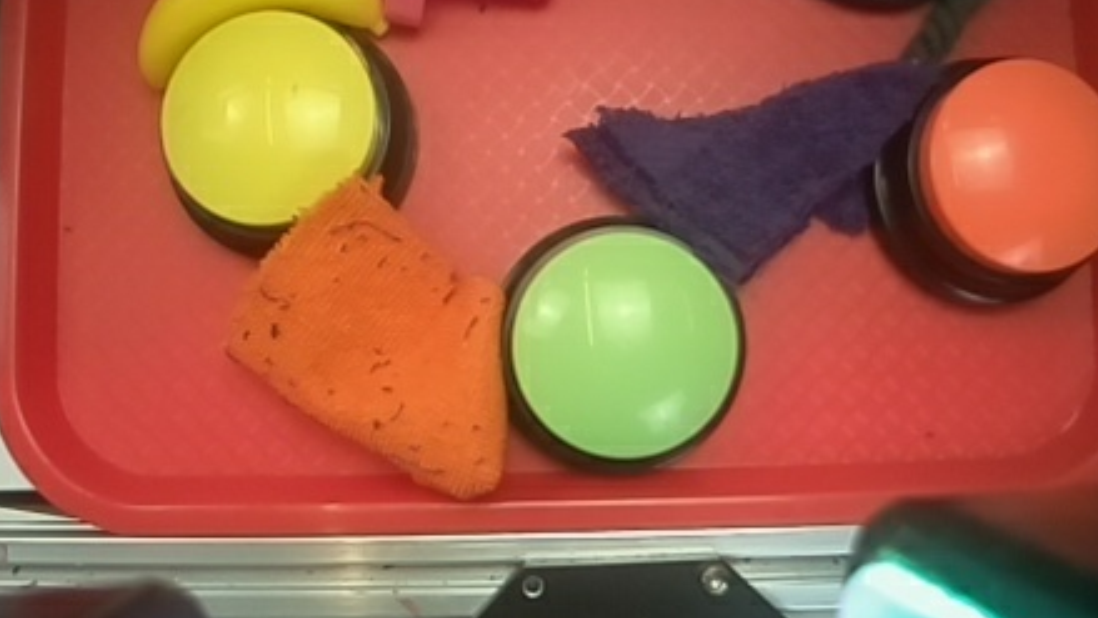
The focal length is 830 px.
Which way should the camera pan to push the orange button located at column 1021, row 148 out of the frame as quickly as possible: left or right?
left
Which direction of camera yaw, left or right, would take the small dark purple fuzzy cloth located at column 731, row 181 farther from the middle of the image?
left
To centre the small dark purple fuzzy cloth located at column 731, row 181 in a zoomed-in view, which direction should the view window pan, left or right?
right
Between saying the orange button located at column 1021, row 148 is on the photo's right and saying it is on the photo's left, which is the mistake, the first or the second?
the second
